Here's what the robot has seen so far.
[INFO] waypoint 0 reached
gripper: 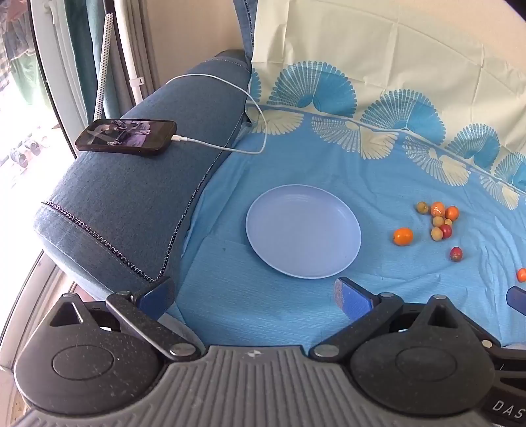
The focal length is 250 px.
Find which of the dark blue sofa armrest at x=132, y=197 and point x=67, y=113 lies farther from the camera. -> point x=67, y=113
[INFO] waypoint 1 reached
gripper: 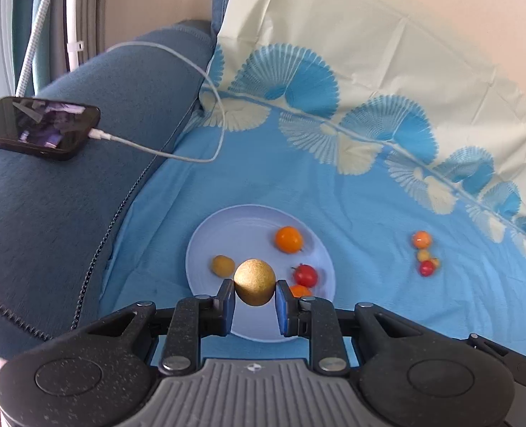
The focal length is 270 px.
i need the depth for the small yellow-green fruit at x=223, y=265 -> 30.7 cm
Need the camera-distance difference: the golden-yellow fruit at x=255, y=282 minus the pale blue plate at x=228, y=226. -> -22.1 cm
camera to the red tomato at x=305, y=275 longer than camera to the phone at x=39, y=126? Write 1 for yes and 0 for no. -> 1
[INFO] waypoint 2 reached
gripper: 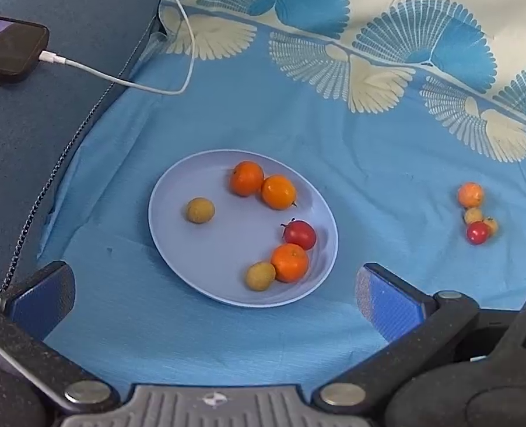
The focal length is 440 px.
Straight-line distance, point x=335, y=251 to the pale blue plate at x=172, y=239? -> 16.0 cm
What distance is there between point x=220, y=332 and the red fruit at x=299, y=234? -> 12.8 cm
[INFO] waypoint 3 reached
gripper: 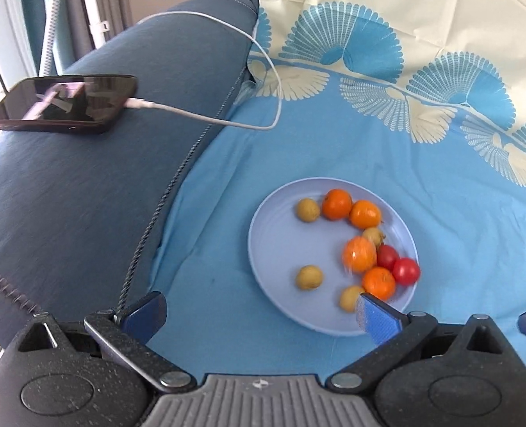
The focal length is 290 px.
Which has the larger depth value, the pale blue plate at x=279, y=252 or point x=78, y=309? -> the pale blue plate at x=279, y=252
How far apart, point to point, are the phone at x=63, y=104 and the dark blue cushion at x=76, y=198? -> 9.1 cm
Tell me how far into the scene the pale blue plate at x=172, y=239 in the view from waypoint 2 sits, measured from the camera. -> 40.4 cm
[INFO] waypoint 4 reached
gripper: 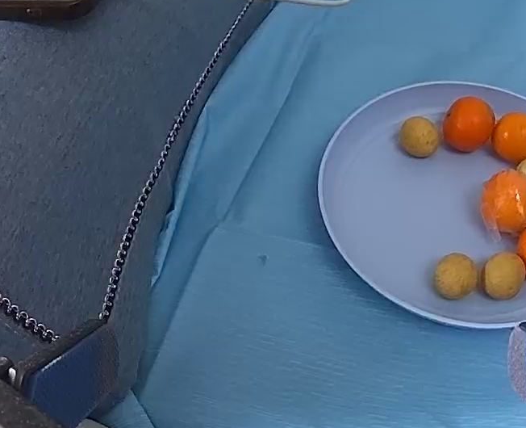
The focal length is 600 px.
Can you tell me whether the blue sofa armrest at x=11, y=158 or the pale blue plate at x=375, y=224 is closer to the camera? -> the blue sofa armrest
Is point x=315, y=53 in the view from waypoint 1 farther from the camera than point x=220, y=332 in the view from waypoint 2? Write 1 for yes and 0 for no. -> 1
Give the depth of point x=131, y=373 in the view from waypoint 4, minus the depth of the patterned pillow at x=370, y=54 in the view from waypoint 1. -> -17.5 cm
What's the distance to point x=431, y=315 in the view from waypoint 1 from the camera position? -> 35.5 cm
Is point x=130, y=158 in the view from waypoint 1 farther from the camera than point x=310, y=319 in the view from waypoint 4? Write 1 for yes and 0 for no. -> 0
